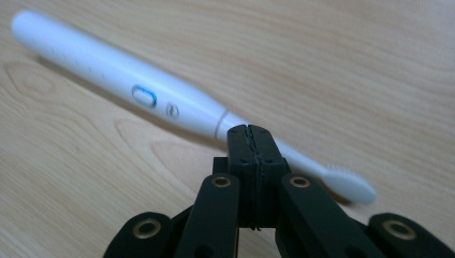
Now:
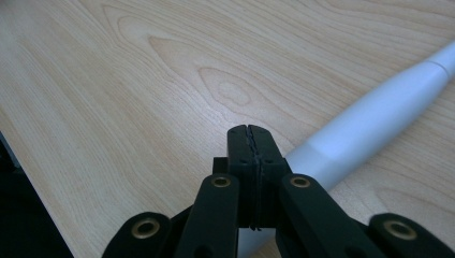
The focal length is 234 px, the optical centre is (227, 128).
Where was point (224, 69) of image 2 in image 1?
[32, 62]
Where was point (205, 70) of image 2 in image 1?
[12, 65]
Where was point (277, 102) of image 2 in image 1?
[78, 86]
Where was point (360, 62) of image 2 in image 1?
[152, 43]
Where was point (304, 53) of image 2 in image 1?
[107, 40]
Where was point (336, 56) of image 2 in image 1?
[133, 40]
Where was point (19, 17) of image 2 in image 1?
out of view
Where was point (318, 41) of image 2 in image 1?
[120, 28]
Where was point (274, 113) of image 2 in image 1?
[74, 96]
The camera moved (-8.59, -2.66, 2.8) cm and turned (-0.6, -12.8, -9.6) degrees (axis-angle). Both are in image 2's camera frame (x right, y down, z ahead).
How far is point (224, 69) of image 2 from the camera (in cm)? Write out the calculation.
In image 1: (32, 62)
Lens distortion: small
With the camera's turn undone = (32, 62) rotated by (0.6, 12.8, 9.6) degrees = (118, 45)
Parallax in x = 118 - 224 = -106 px
Pixels from centre = 118 - 227 = -109 px
Depth = (focal length * move right - pixels from centre * move ahead) / parallax = (234 * (-8.59) - (-109) * 2.8) / (-106) = (-2010.06 - (-305.2)) / (-106) = -1704.86 / (-106) = 16.1 cm
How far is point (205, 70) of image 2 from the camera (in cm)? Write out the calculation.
In image 1: (12, 65)
Lens distortion: small
With the camera's turn undone = (12, 65) rotated by (0.6, 12.8, 9.6) degrees = (103, 46)
Parallax in x = 103 - 205 = -102 px
Pixels from centre = 103 - 227 = -124 px
Depth = (focal length * move right - pixels from centre * move ahead) / parallax = (234 * (-8.59) - (-124) * 2.8) / (-102) = (-2010.06 - (-347.2)) / (-102) = -1662.86 / (-102) = 16.3 cm
